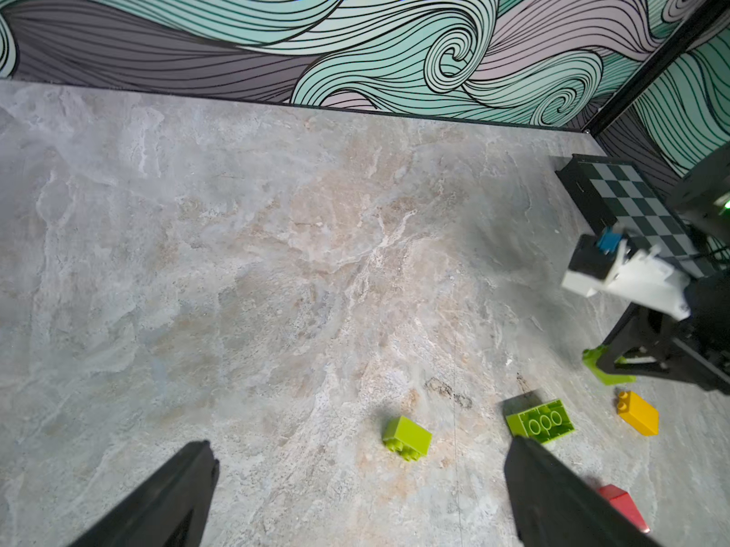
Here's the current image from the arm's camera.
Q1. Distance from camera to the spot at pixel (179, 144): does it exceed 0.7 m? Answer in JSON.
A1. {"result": false}

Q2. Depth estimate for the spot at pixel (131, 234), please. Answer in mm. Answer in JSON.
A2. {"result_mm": 308}

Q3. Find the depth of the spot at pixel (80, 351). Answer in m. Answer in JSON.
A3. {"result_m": 0.250}

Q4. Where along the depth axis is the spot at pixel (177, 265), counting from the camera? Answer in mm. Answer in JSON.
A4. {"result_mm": 308}

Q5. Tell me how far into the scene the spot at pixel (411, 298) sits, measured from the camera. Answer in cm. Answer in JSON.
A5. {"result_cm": 37.3}

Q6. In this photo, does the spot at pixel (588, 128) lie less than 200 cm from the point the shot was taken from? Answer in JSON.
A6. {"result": true}

